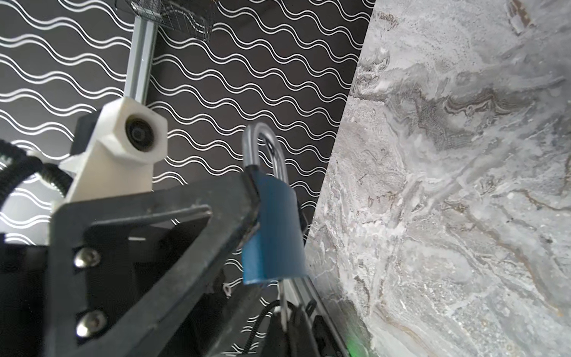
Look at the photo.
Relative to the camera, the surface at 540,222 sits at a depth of 19.1 cm.
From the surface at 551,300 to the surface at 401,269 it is 13.8 cm.
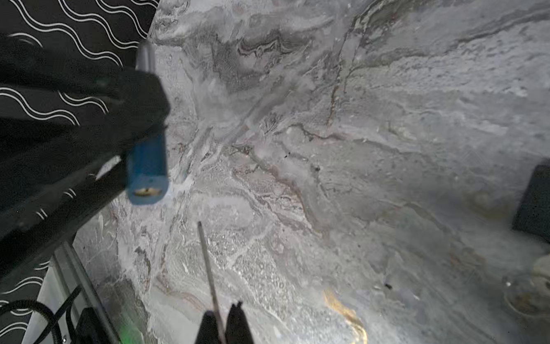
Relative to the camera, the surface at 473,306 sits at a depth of 15.0 cm.
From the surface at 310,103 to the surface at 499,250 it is 13.5 cm.
